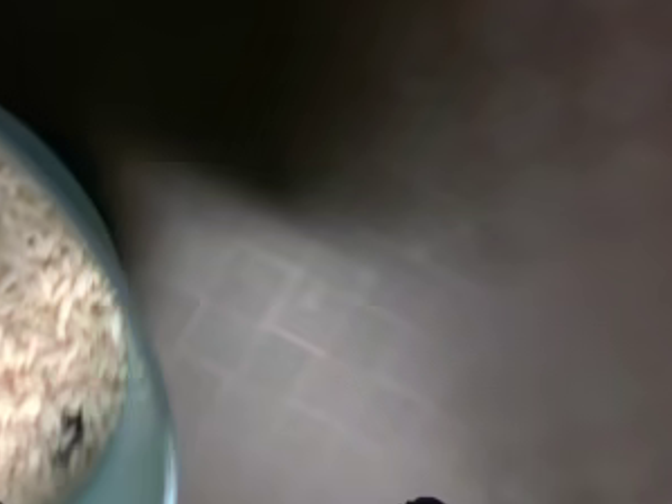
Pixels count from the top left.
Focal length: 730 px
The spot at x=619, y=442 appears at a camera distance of 16.1 cm.
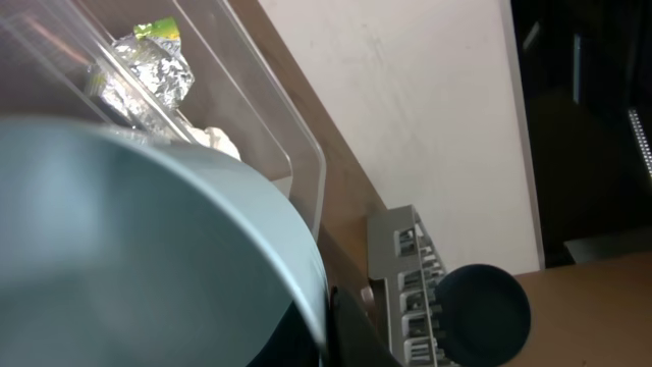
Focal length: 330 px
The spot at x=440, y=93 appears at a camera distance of 66.1 cm.
